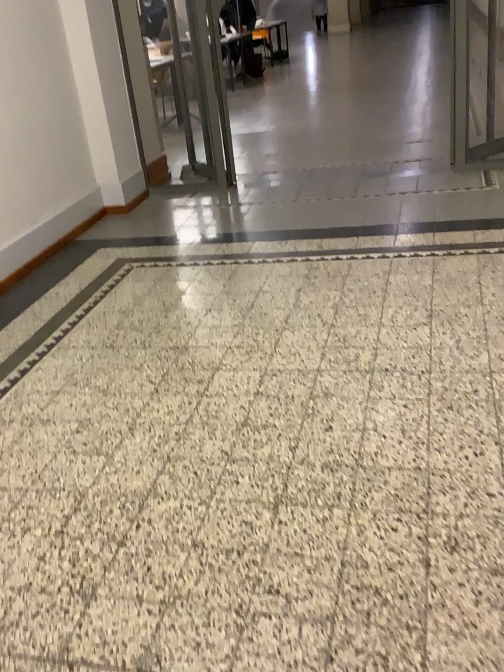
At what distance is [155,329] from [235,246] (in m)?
1.16

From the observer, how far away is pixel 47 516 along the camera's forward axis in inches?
84.4

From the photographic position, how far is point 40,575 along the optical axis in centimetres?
191

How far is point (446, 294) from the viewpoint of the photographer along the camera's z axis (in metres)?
3.32

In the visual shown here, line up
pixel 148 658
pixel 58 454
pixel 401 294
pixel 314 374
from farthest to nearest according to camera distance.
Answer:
pixel 401 294 → pixel 314 374 → pixel 58 454 → pixel 148 658

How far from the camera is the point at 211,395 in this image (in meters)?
2.71

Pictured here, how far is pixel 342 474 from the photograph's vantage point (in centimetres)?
218

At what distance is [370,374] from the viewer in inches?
107

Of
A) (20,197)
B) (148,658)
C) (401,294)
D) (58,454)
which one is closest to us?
(148,658)

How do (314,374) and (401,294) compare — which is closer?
(314,374)

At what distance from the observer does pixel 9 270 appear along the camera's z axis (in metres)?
4.17

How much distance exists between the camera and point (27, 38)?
4416 millimetres

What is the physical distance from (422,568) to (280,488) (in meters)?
0.50

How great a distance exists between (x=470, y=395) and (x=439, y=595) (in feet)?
3.08

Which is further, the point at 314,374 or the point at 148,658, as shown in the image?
the point at 314,374

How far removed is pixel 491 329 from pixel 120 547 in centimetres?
172

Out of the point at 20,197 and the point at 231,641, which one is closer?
the point at 231,641

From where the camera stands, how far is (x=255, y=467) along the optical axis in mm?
2270

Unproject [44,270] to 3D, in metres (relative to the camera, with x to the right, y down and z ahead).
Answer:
(-1.21, -0.38, 4.27)

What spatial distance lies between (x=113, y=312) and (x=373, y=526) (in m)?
1.98

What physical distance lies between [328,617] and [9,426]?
4.81ft

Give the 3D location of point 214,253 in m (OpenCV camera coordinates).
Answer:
(-0.22, -0.48, 4.24)

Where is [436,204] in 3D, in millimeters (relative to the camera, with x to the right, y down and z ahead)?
(1106, -791, 4492)
